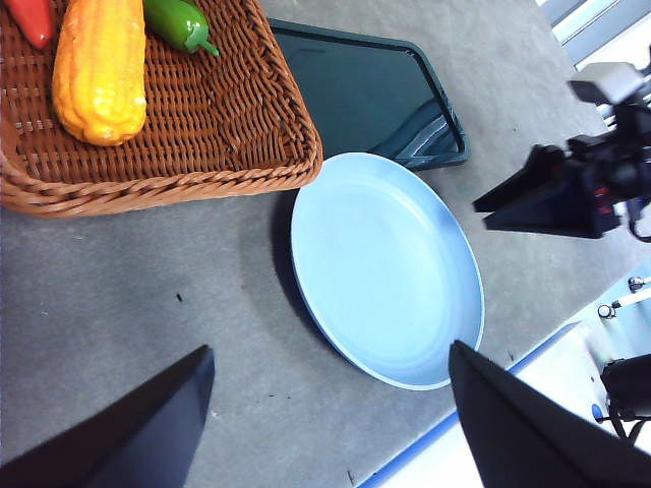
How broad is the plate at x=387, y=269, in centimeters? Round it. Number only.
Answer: 20
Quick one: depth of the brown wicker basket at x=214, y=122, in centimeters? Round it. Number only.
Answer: 34
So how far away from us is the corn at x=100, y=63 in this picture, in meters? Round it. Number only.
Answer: 0.25
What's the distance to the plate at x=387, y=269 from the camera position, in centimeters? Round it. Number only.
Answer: 40
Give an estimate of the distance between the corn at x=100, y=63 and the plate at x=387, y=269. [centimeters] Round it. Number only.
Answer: 26
